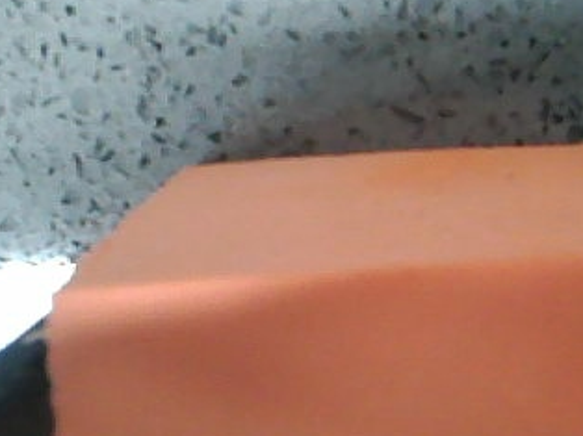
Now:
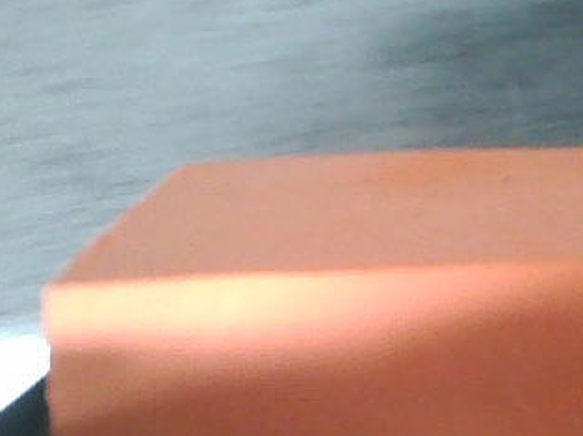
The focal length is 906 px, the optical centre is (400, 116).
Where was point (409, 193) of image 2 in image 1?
moved
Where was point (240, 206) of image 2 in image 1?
moved
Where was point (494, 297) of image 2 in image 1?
moved
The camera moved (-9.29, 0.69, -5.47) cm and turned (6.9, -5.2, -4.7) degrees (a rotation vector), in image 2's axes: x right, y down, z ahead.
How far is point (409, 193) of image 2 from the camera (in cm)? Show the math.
Match in image 1: it moved, so can't triangulate
Estimated depth ≈ 10.5 cm
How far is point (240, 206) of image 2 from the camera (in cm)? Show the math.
Match in image 1: it moved, so can't triangulate
Estimated depth ≈ 10.3 cm
